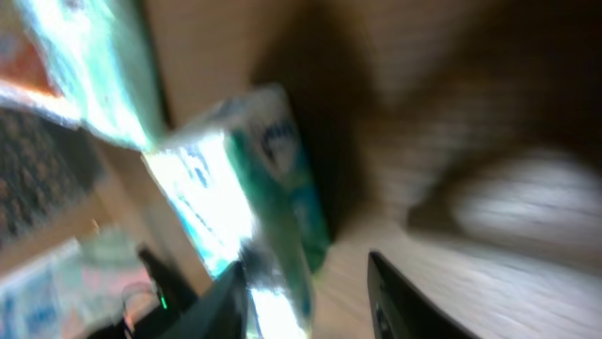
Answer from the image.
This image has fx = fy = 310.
**Question:** Which has the lower depth value, point (330, 59) or point (51, 175)?
**Answer:** Point (330, 59)

**Question:** Which is the closer of the two, point (171, 293) or point (121, 38)?
**Answer:** Point (121, 38)

**Question:** Say whether point (532, 28) sits closer to the lens than point (34, 169) does. Yes or no?
**Answer:** Yes

